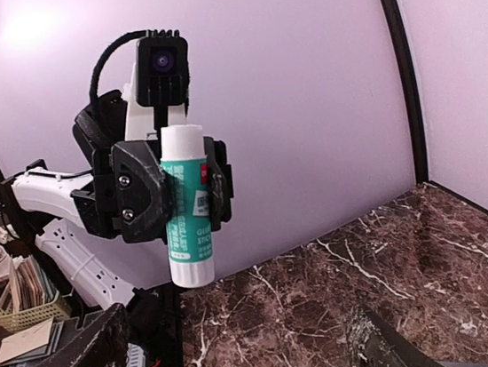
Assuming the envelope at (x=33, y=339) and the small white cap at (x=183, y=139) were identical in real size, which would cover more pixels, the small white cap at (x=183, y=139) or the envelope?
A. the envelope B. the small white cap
B
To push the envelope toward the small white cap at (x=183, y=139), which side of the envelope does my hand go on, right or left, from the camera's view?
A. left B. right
A
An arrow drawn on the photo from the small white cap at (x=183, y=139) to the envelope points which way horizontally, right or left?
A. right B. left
B
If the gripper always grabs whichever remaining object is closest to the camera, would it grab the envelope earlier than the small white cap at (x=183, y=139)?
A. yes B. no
B
